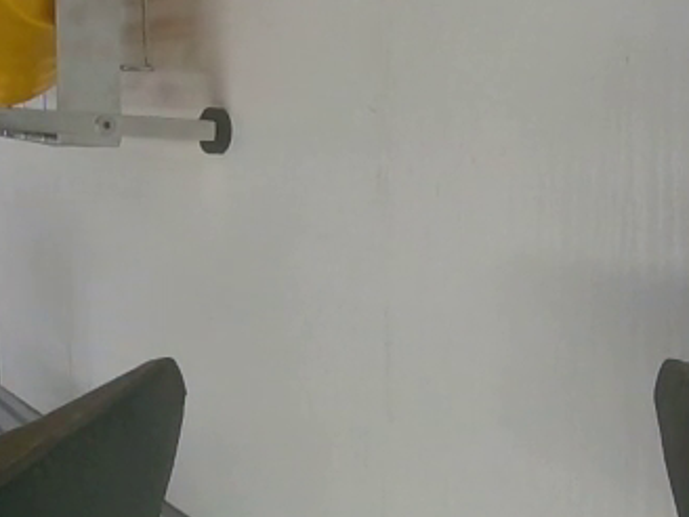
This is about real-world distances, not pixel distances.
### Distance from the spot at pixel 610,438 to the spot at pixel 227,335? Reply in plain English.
The estimated distance from the spot at pixel 610,438 to the spot at pixel 227,335 is 24.3 centimeters.

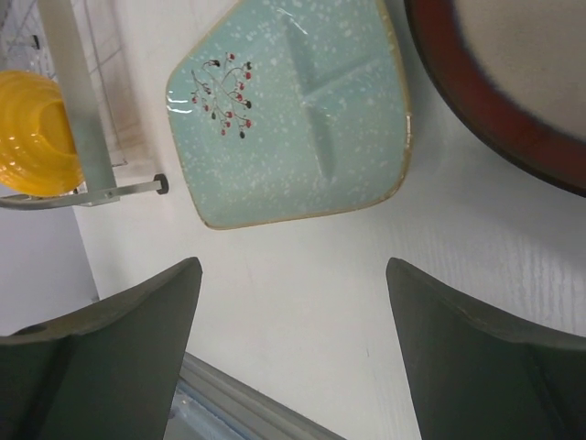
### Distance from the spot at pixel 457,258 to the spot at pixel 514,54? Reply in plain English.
The estimated distance from the spot at pixel 457,258 to the spot at pixel 514,54 is 9.6 centimeters.

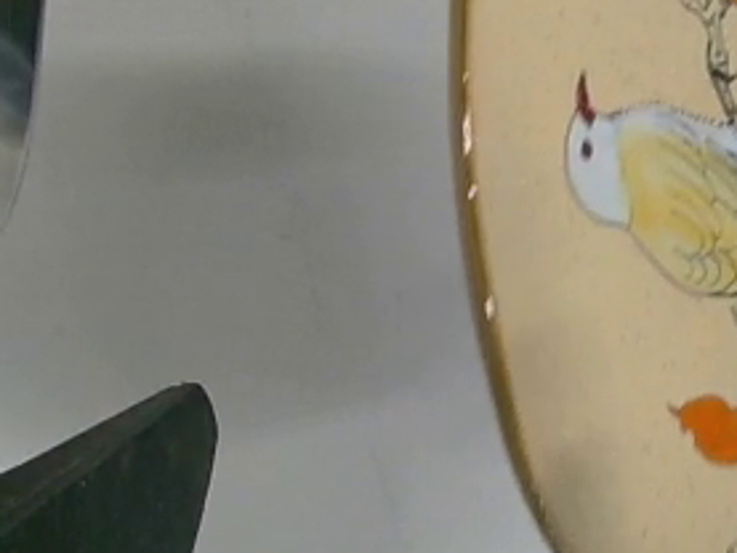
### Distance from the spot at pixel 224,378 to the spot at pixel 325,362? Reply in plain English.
The estimated distance from the spot at pixel 224,378 to the spot at pixel 325,362 is 3.8 centimeters.

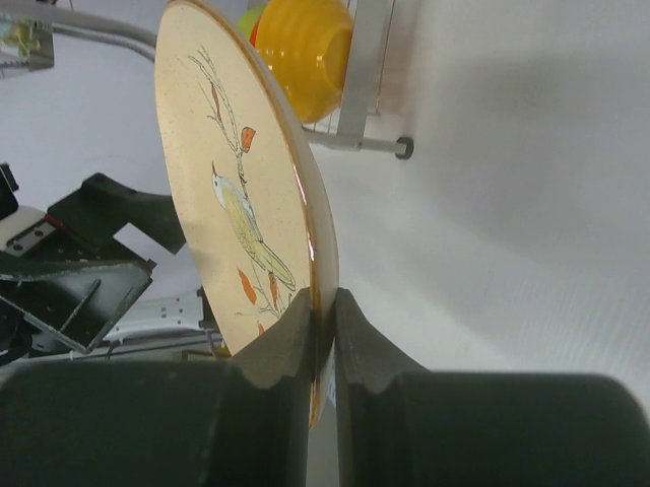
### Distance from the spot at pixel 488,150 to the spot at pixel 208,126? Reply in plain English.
The estimated distance from the spot at pixel 488,150 to the spot at pixel 208,126 is 21.9 centimeters.

